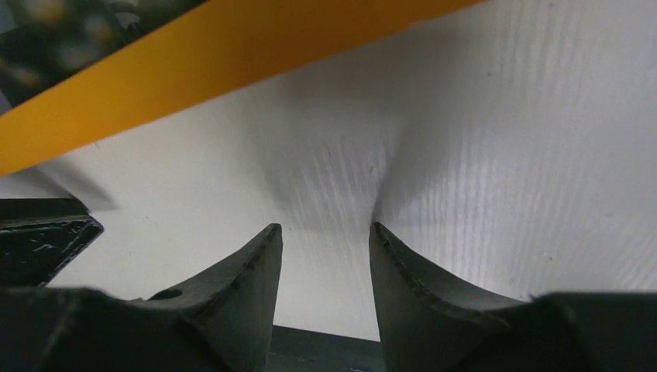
Question: Quick check: how far is the spot at pixel (x=139, y=24) from the table at (x=504, y=155) in mm?
Answer: 130mm.

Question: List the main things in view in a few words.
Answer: Black gripper fingers, an orange-edged object, a black object, a pale surface

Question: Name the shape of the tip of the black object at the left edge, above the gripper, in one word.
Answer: Angular

Question: Where along the depth axis is the table at (x=504, y=155), counting from the camera in mm?
Answer: 111mm.

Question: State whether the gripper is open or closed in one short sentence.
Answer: The gripper is open.

Question: Does the spot at pixel (x=234, y=20) or the spot at pixel (x=189, y=166) sit farther from the camera?
Answer: The spot at pixel (x=189, y=166).

